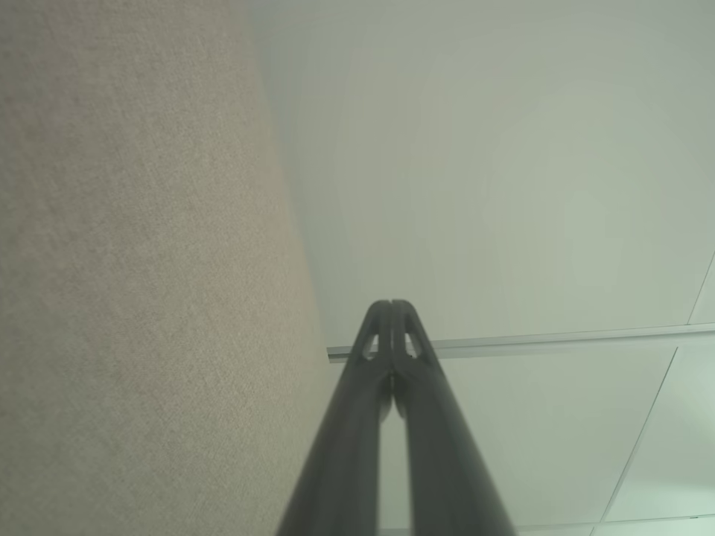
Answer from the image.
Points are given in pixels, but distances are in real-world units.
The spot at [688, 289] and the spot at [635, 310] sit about 12 centimeters from each other.
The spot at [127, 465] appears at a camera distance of 19 centimeters.
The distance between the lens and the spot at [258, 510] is 30 centimeters.
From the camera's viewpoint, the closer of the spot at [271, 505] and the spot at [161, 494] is the spot at [161, 494].
